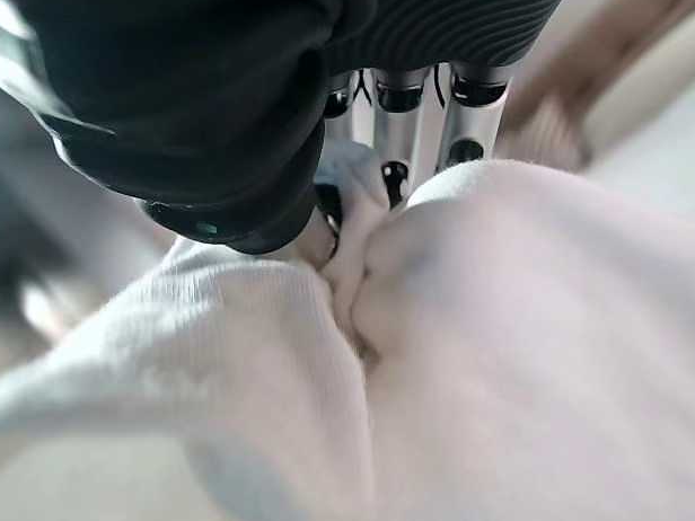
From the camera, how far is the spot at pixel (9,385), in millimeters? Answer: 65 millimeters.
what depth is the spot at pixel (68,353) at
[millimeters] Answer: 68 millimeters.
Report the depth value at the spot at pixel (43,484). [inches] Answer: 2.4 inches.
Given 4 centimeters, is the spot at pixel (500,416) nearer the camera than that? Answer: No.
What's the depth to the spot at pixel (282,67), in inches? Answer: 1.9 inches.
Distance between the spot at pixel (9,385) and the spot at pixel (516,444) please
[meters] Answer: 0.099 meters.
